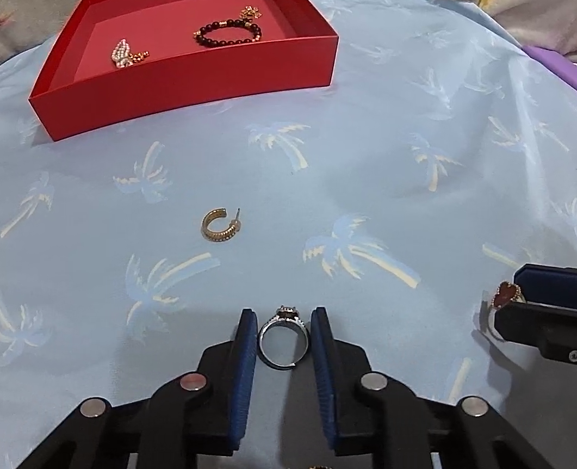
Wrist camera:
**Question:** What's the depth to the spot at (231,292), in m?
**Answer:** 0.139 m.

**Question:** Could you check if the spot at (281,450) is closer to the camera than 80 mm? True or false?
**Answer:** False.

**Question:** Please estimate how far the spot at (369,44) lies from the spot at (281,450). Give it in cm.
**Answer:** 35.1 cm.

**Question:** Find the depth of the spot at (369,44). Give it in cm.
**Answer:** 30.1 cm.

